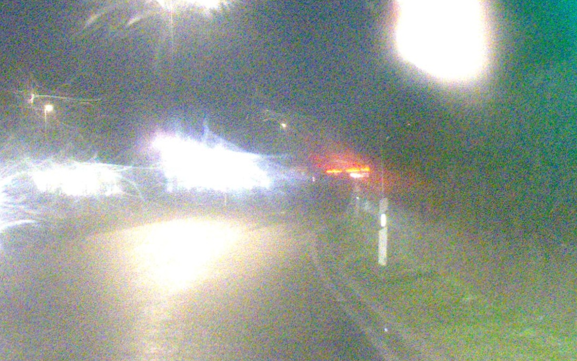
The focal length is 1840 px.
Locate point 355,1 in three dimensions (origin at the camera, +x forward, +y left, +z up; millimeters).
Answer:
(22842, -832, 2198)

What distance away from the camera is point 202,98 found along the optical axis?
68920 millimetres

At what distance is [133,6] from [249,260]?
10.3 meters

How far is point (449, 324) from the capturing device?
54.6 feet

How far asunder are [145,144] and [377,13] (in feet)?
153

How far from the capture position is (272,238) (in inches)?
2727

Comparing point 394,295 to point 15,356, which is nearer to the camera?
point 15,356

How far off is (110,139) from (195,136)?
3184 millimetres

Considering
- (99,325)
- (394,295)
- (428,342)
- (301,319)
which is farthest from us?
(394,295)

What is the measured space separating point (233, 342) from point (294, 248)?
171 ft

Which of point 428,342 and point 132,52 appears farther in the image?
point 132,52

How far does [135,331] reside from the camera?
18.6 meters

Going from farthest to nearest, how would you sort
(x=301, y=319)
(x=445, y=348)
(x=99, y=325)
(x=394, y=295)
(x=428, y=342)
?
(x=394, y=295) > (x=301, y=319) > (x=99, y=325) > (x=428, y=342) > (x=445, y=348)

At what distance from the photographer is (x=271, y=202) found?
69.1m

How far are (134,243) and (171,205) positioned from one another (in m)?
2.00

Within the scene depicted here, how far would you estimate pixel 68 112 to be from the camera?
225 ft

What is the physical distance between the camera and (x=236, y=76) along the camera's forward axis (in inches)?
2714

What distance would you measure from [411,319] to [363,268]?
372 inches

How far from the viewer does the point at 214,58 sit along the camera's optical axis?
226 feet

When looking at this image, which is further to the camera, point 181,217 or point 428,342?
point 181,217

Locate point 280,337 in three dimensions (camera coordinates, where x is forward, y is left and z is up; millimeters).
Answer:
(18048, 84, -1520)

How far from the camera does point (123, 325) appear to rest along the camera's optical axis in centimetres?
1881

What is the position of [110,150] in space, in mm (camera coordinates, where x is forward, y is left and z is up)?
(68692, 6644, 1107)
